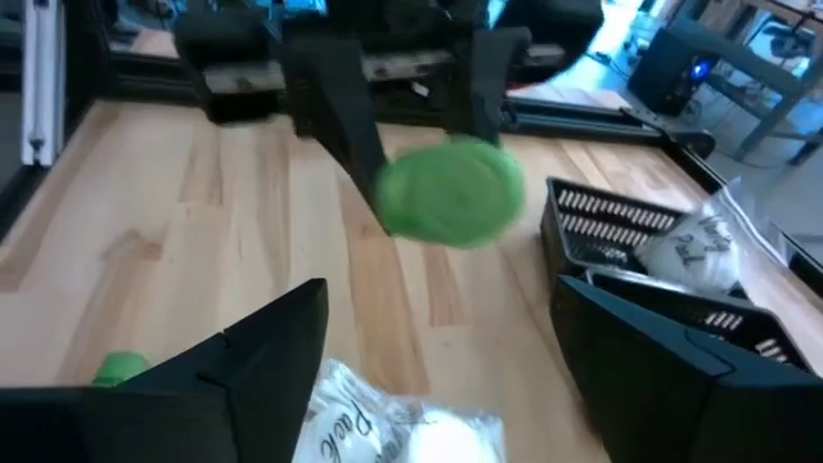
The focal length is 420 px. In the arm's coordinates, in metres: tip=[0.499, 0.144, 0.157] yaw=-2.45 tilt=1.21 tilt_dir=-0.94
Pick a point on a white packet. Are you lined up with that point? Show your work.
White packet: pixel (367, 426)
Where the gripper would land if lowered vertically: (450, 299)
Offset right in the picture: about -0.012 m
Offset up in the picture: about 0.024 m, after correcting for the viewing angle (in raw pixels, the point is below the landing spot)
Picture right, in the arm's axes = (cos(yaw), sin(yaw)) = (cos(-2.45), sin(-2.45)) = (-0.770, -0.638)
Picture up, in the arm's axes = (-sin(yaw), cos(yaw)) = (0.638, -0.770)
Move = offset right * picture right + offset up * picture up = -0.012 * (-0.770, -0.638) + 0.024 * (0.638, -0.770) = (0.025, -0.011) m
Goal = tip + move = (0.499, 0.144) + (0.025, -0.011) = (0.524, 0.133) m
Distance to move = sqrt(0.025^2 + (-0.011)^2) = 0.027 m
Lined up (within 0.02 m)? 0.027 >= 0.02, so no
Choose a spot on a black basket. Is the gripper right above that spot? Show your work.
Black basket: pixel (722, 315)
Where the gripper would land if lowered vertically: (450, 299)
Offset right in the picture: about 0.251 m
Offset up in the picture: about 0.124 m, after correcting for the viewing angle (in raw pixels, the point is below the landing spot)
Picture right, in the arm's axes = (cos(yaw), sin(yaw)) = (cos(-2.45), sin(-2.45)) = (-0.770, -0.638)
Picture up, in the arm's axes = (-sin(yaw), cos(yaw)) = (0.638, -0.770)
Move = offset right * picture right + offset up * picture up = 0.251 * (-0.770, -0.638) + 0.124 * (0.638, -0.770) = (-0.114, -0.256) m
Goal = tip + move = (0.499, 0.144) + (-0.114, -0.256) = (0.385, -0.112) m
Distance to move = sqrt((-0.114)^2 + (-0.256)^2) = 0.280 m
Lined up (within 0.02 m)? 0.280 >= 0.02, so no
